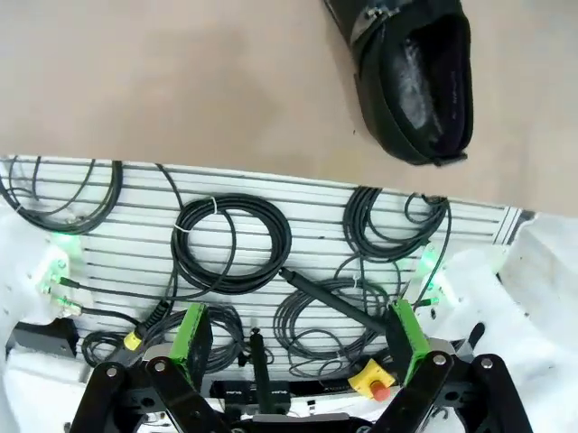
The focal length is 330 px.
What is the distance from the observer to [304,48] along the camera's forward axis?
0.247 metres

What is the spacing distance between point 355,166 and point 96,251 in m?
0.425

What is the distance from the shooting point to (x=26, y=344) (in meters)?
0.475

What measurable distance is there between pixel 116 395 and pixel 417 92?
233 mm

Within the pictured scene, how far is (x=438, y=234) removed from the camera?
54.4 cm

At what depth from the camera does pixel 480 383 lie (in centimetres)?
8.2

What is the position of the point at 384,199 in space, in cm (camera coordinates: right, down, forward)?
(15.0, -3.2, 49.6)

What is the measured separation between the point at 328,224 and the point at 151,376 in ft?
1.423

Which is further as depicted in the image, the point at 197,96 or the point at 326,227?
the point at 326,227

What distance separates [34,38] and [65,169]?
0.237 meters

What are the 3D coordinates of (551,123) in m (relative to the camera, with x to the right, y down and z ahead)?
(0.340, -0.126, 0.309)

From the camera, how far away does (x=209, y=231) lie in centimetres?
48.0

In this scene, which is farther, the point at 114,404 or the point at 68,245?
the point at 68,245

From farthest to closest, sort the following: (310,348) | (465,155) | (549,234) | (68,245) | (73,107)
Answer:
(549,234) > (310,348) > (68,245) > (73,107) > (465,155)

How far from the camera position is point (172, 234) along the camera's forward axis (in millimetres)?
454

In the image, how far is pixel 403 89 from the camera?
0.200 metres

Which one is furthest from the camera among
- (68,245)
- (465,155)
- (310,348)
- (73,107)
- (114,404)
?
(310,348)

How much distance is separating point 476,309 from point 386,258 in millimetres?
185

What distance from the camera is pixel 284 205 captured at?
481mm

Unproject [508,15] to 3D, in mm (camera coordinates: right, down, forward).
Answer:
(236, -219, 240)

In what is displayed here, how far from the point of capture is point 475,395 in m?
0.084

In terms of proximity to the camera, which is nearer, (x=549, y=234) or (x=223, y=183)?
(x=223, y=183)

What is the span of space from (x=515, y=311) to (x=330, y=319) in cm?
34.7
